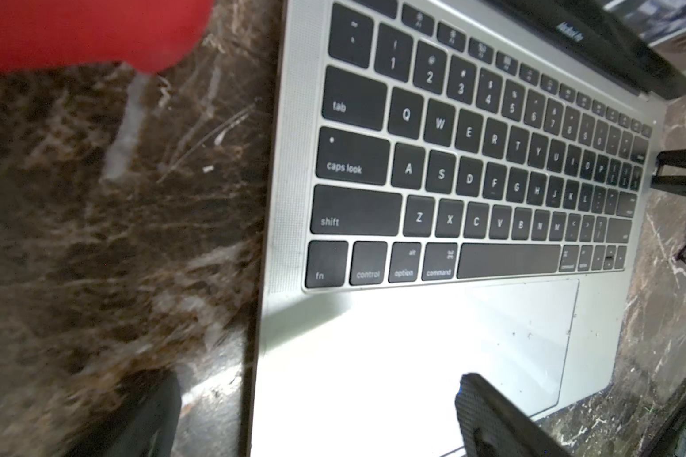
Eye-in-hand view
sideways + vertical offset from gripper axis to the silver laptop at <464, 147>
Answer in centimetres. Shift 6.7 cm to the right and 5.5 cm up.
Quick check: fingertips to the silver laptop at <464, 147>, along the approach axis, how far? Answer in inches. About 2.7 in, forward only.
